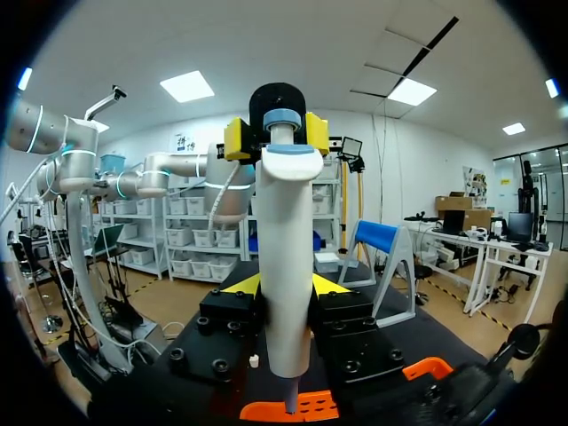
**Question:** How far away does pixel (x=382, y=165) sit from the point where this was shot?
Options: 5.9 m | 28.0 m | 12.9 m | 2.7 m
**Answer:** 2.7 m

**Question:** At what distance from the camera does pixel (x=193, y=191) appear?
Options: 5.7 m | 0.6 m | 2.6 m | 1.2 m
**Answer:** 2.6 m

**Question:** between pixel (x=439, y=158) and pixel (x=152, y=216) which is further from camera
Options: pixel (x=439, y=158) | pixel (x=152, y=216)
**Answer:** pixel (x=439, y=158)

**Question:** How far off is pixel (x=133, y=228) from whoever took this picture?
Options: 5.1 m | 2.5 m | 10.6 m | 21.8 m
**Answer:** 2.5 m

**Question:** What's the range from the camera to pixel (x=195, y=59)?
Options: 4.4 m | 0.7 m | 1.3 m | 2.4 m
**Answer:** 1.3 m

**Question:** distance camera pixel (x=142, y=256)
Options: 1.5 m | 2.3 m
**Answer:** 2.3 m

